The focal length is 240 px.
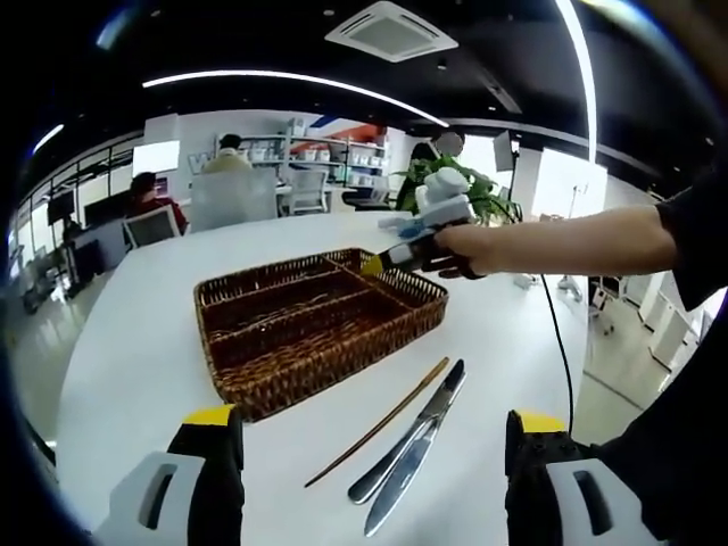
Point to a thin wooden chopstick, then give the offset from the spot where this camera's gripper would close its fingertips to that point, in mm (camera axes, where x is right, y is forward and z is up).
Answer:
(382, 421), offset (8, 90, -75)

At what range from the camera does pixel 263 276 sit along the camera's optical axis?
0.383 m

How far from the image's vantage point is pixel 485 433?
202 millimetres

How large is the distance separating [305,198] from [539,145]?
4.450 m

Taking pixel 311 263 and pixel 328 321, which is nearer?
pixel 328 321

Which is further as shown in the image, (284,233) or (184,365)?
(284,233)

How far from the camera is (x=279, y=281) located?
0.406 metres

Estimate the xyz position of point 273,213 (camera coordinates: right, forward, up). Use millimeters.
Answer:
(-509, 1054, 398)

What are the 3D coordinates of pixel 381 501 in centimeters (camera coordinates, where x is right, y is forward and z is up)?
(0.3, 14.0, -16.6)

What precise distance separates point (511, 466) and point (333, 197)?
2880 mm

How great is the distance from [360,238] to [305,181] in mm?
2227

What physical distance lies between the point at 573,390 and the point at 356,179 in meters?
4.939

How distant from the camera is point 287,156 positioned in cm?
358.4

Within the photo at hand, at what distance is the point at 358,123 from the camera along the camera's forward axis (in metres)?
4.115

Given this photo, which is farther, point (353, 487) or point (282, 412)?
point (282, 412)

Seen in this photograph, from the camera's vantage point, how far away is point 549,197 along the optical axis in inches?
134.48

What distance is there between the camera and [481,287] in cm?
53.3

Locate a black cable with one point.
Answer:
(569,378)

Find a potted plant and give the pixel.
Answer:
[482,192]

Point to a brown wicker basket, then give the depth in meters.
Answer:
[290,370], 0.196 meters

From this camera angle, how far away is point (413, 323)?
0.315 metres
